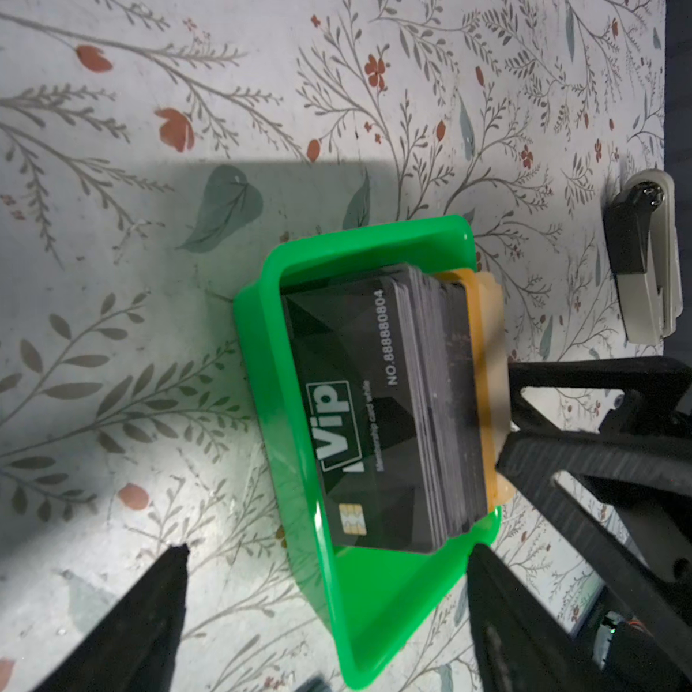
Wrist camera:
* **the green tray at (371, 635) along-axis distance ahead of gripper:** 1.8 centimeters
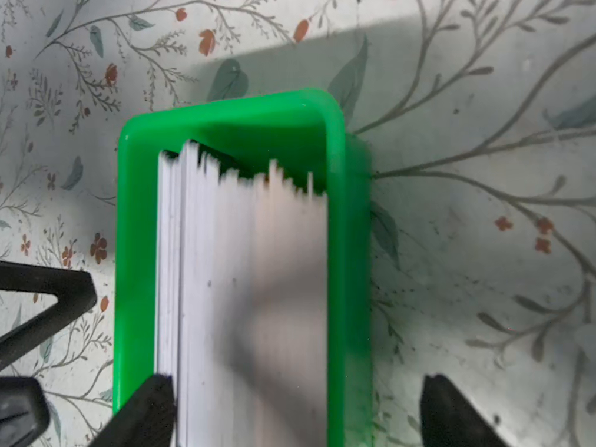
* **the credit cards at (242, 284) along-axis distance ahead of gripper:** 1.9 centimeters
